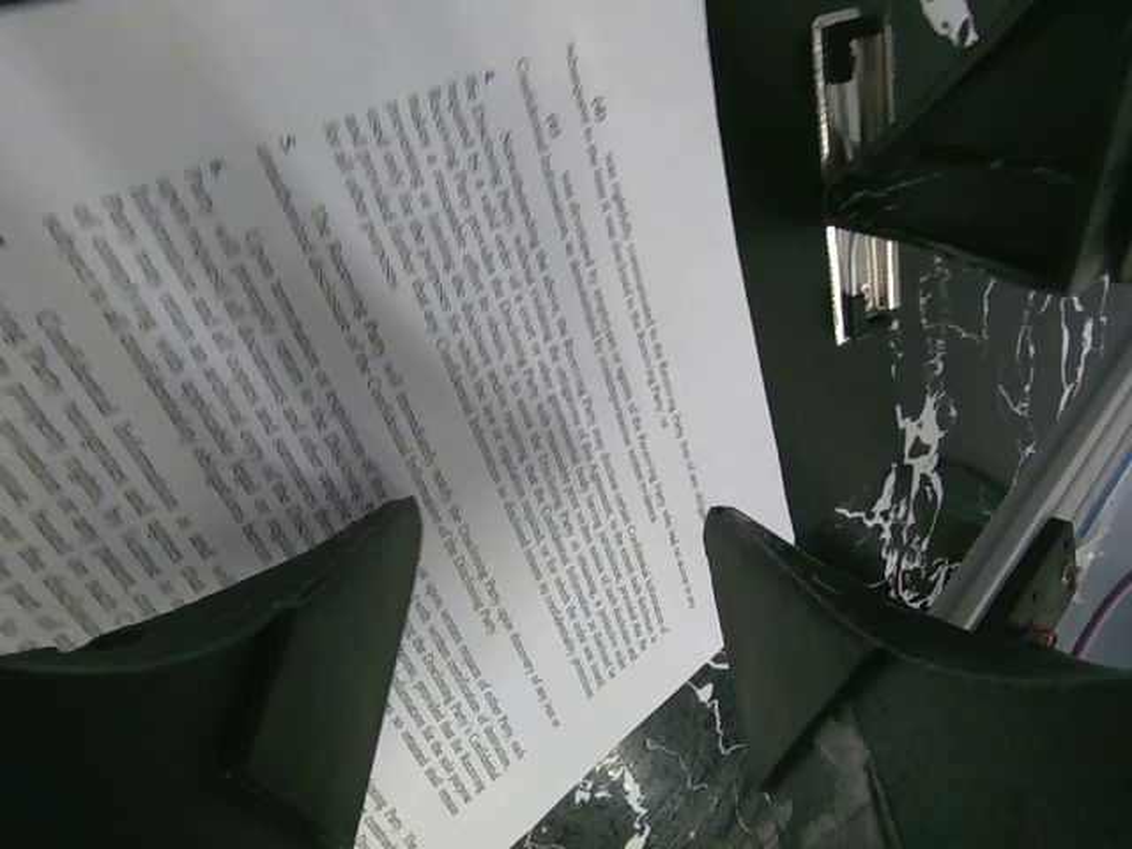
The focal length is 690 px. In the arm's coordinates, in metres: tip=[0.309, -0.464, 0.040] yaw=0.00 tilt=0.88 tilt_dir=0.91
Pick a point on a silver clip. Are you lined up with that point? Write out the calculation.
Silver clip: pixel (855, 92)
Spot straight below the gripper: (503, 493)
Offset right in the picture ≈ 0.123 m
Offset up in the picture ≈ 0.109 m
Picture right, in the arm's axes = (cos(yaw), sin(yaw)) = (cos(0.00), sin(0.00)) = (1.000, 0.000)
Picture up, in the arm's axes = (-sin(yaw), cos(yaw)) = (0.000, 1.000)
Move = offset right × picture right + offset up × picture up = 0.123 × (1.000, 0.000) + 0.109 × (0.000, 1.000) = (0.123, 0.109) m
New position = tip + move = (0.309, -0.464) + (0.123, 0.109) = (0.432, -0.355) m
Distance to move = √(0.123² + 0.109²) = 0.164 m
Lined up (within 0.02 m)? 0.164 ≥ 0.02, so no
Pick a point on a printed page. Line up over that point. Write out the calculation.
Printed page: pixel (347, 255)
Spot straight below the gripper: (503, 493)
Offset right in the picture ≈ -0.036 m
Offset up in the picture ≈ 0.055 m
Picture right, in the arm's axes = (cos(yaw), sin(yaw)) = (cos(0.00), sin(0.00)) = (1.000, 0.000)
Picture up, in the arm's axes = (-sin(yaw), cos(yaw)) = (0.000, 1.000)
Move = offset right × picture right + offset up × picture up = -0.036 × (1.000, 0.000) + 0.055 × (0.000, 1.000) = (-0.036, 0.055) m
New position = tip + move = (0.309, -0.464) + (-0.036, 0.055) = (0.273, -0.409) m
Distance to move = √((-0.036)² + 0.055²) = 0.066 m
Already lined up (within 0.02 m)? 0.066 ≥ 0.02, so no
